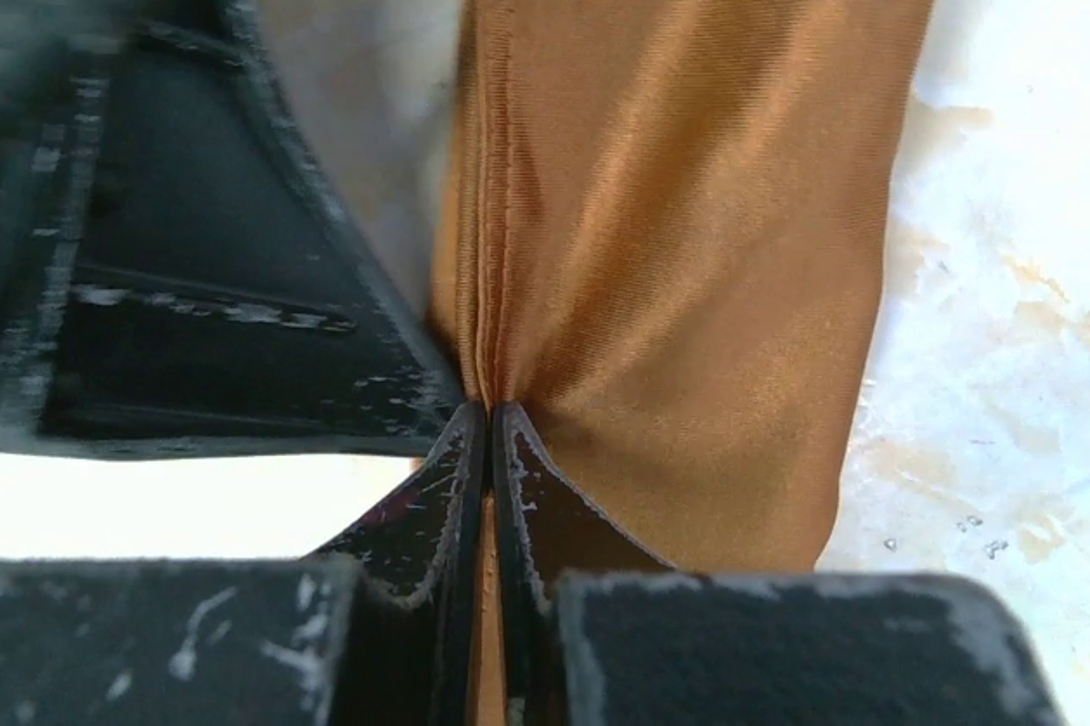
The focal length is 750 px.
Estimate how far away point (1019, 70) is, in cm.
13.0
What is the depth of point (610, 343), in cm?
15.0
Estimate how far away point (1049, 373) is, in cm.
13.8
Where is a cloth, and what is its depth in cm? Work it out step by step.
Position in the image: (692, 28)
Endpoints: (446, 191), (883, 238)
Size in pixels = √((883 - 446)² + (238 - 191)²) = 440 px
Physical size ≈ 8.4 cm
Distance from the camera = focal length × physical size / size in pixels = 750 × 8.4 / 440 = 14.3 cm
